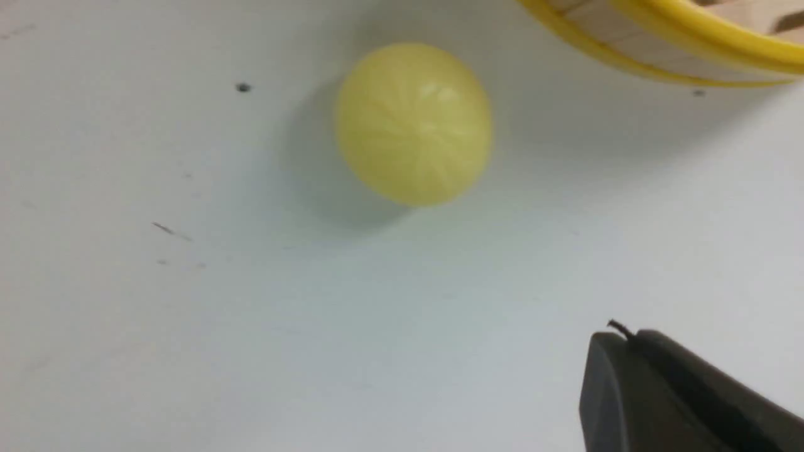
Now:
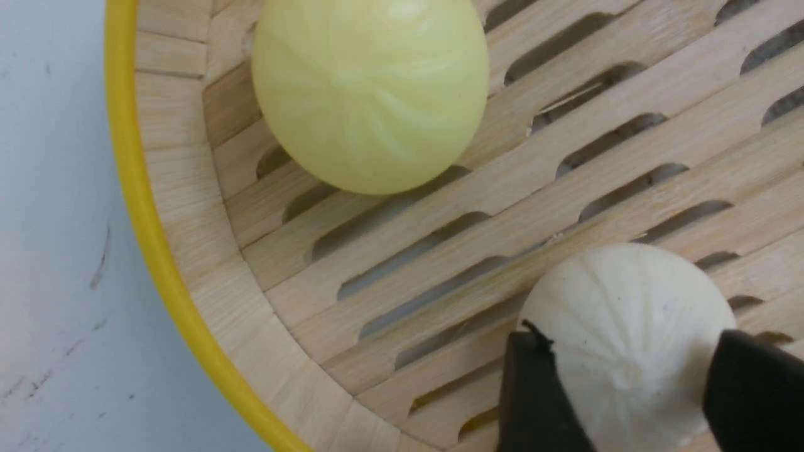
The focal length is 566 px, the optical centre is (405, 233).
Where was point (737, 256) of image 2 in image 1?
out of view
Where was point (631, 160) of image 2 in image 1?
out of view
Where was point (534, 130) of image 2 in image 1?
out of view
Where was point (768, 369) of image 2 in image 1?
on the gripper
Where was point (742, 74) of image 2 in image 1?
out of view
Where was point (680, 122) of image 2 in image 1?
out of view
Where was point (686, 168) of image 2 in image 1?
out of view
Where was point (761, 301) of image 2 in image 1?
out of view
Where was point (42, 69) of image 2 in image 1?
out of view
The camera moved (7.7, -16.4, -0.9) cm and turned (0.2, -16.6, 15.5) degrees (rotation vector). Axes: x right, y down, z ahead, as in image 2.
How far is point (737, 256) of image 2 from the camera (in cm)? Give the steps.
Same point in image 1: out of view, so can't triangulate
Depth: about 15.4 cm
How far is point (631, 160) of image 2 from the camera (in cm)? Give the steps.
Same point in image 1: out of view, so can't triangulate
Depth: about 15.0 cm
